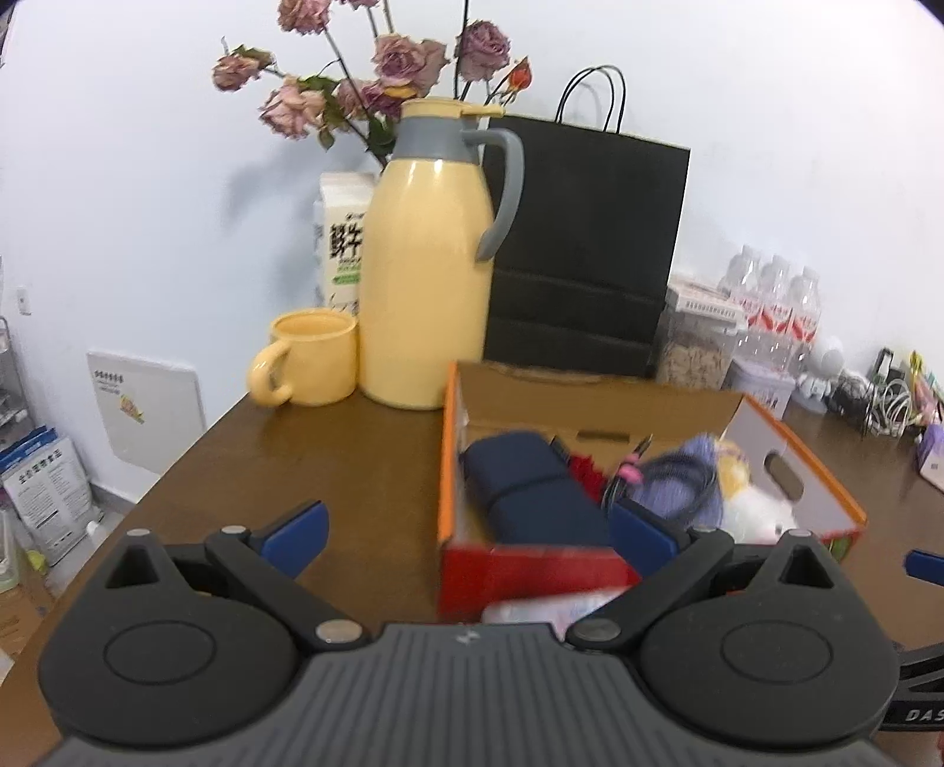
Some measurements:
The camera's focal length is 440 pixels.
Input: Considering only the image's vertical axis, to reach the yellow thermos jug, which way does the yellow mug need to move?
Output: up
Input: The yellow thermos jug won't move. To reach it, does the cardboard box seen at (x=601, y=416) go up or down in the image?
Output: up
Input: For the cardboard box seen at (x=601, y=416), the stationary target, which direction must the yellow thermos jug be moved horizontally in the image?
Output: right
Input: Which way, left or right, should the cardboard box seen at (x=601, y=416) be dragged across the image to reach the yellow mug?
Output: left
Input: Does the yellow thermos jug measure narrower than 200 millimeters?
Output: yes
